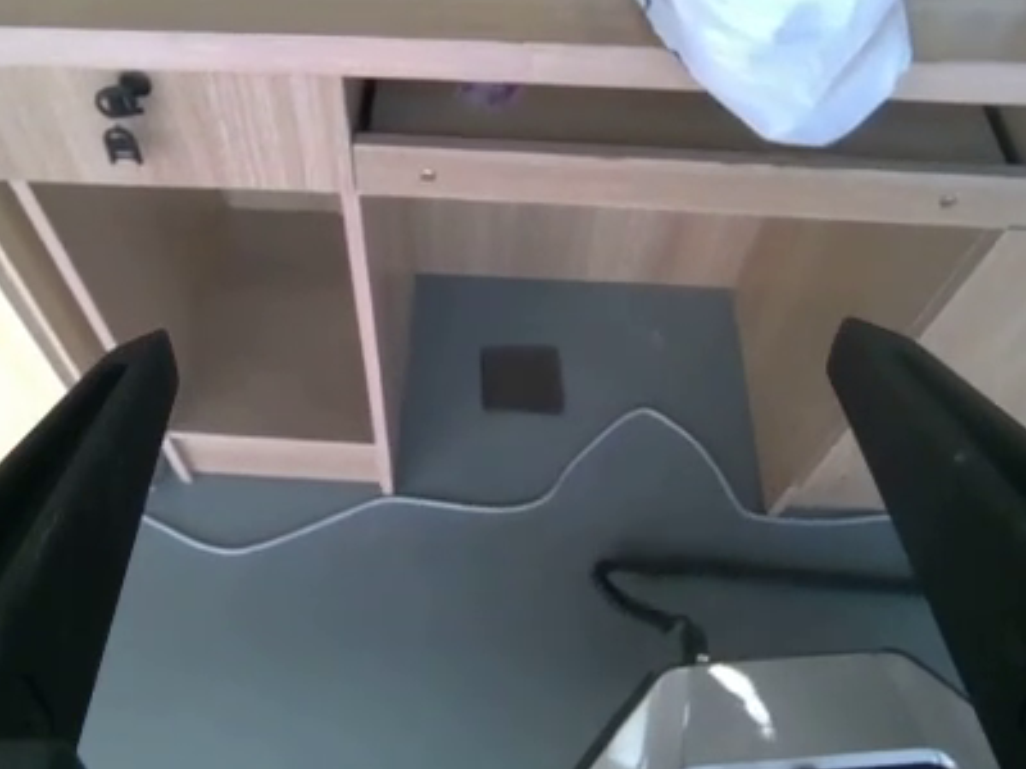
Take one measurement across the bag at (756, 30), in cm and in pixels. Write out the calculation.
True span ≈ 14.4 cm
Opposite edges: (655, 30), (909, 30)
Apparent span = 909 - 655 = 254 px
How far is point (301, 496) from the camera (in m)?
1.127
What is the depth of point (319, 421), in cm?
104.8
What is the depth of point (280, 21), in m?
0.525
